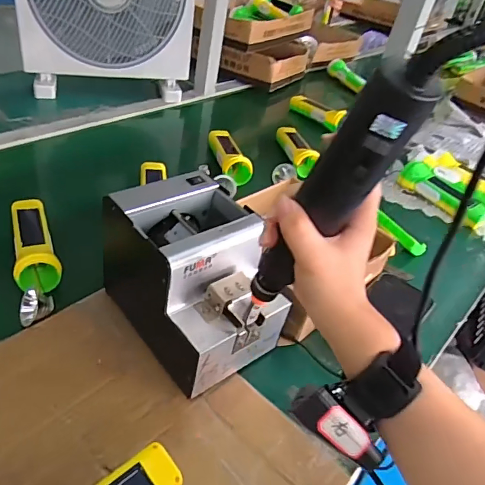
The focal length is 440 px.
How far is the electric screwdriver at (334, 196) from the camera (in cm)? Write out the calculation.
Edge pixels: (410, 82), (255, 301)
Physical size across the line of sight ~ 20.2 cm
Apparent size = sqrt((410 - 255)**2 + (301 - 82)**2) = 268 px
Distance = focal length * physical size / apparent size = 440 * 20.2 / 268 = 33.2 cm
